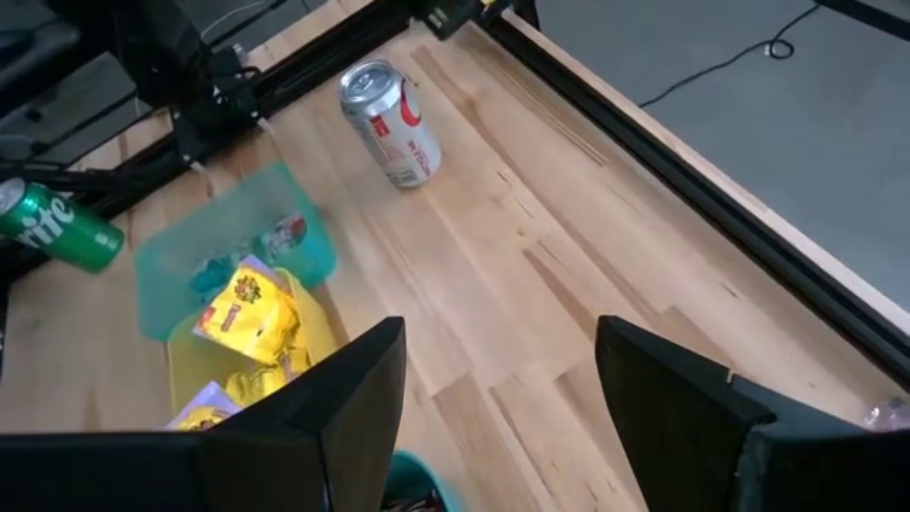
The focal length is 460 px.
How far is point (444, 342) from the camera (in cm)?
40.4
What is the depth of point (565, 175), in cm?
45.2
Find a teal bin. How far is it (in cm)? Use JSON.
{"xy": [263, 212], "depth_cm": 50.9}
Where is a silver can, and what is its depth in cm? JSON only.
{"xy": [377, 93], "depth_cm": 40.2}
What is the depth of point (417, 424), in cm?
37.7
